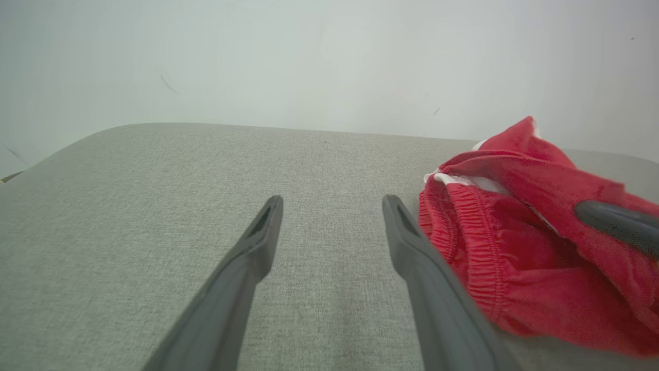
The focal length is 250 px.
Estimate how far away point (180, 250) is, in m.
0.176
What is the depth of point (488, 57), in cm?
47.8
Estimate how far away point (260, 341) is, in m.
0.134
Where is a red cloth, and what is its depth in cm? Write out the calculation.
Position in the image: (561, 284)
Edges: (501, 327), (604, 178)
Apparent size = sqrt((604 - 501)**2 + (327 - 178)**2) = 181 px
True size ~ 9.4 cm
Distance from the camera = focal length * true size / apparent size = 250 * 9.4 / 181 = 13.0 cm
